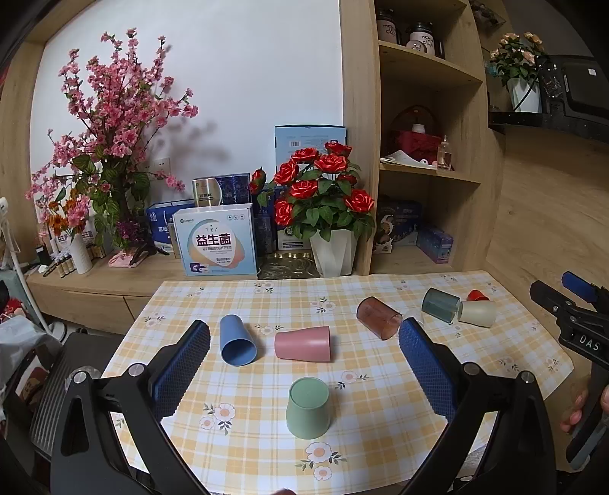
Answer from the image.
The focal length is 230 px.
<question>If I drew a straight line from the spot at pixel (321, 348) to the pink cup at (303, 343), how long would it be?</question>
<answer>35 mm</answer>
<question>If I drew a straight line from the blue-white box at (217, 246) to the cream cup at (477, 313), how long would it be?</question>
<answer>809 mm</answer>
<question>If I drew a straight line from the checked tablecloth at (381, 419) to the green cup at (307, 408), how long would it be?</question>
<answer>163 mm</answer>
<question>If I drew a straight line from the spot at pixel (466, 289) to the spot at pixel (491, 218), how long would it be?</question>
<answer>296 mm</answer>
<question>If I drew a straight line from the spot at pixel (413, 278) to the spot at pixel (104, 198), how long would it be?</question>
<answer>1272 mm</answer>
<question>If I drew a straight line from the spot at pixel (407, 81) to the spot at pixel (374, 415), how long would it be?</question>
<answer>1099 mm</answer>
